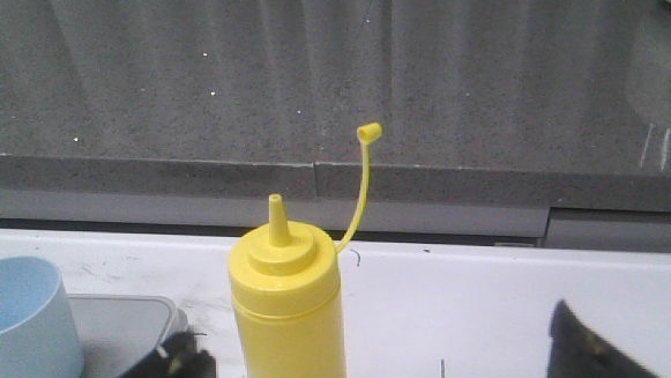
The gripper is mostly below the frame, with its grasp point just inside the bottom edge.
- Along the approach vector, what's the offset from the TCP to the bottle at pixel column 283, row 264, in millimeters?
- About 169 mm, forward only.
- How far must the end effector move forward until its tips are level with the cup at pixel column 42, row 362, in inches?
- 7.9 in more.
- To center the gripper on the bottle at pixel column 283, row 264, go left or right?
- Easy: left.
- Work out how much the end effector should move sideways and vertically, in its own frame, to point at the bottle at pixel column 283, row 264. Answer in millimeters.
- Shift 47 mm left and 57 mm down.
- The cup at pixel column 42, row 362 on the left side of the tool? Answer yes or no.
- yes
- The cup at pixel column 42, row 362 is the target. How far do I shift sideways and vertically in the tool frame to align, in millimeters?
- Move the gripper 204 mm left and 139 mm down.
